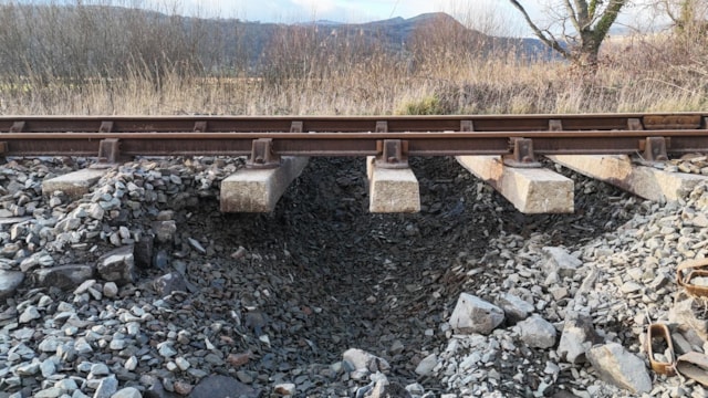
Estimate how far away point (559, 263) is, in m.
3.537
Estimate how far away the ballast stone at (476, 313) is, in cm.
314.6
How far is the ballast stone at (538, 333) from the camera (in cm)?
296.3
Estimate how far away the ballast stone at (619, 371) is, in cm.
266.4
